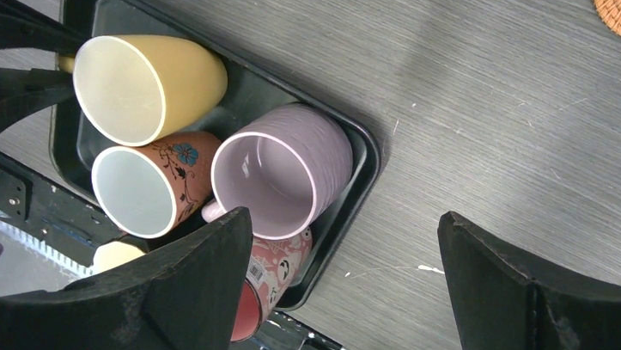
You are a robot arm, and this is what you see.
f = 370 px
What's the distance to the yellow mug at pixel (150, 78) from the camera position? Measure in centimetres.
26.5 centimetres

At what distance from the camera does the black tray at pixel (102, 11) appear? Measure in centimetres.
36.8 centimetres

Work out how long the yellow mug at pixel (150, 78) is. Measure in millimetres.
106 millimetres

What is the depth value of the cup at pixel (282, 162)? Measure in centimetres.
36.9 centimetres

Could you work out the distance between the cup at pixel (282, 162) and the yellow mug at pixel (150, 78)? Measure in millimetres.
141 millimetres

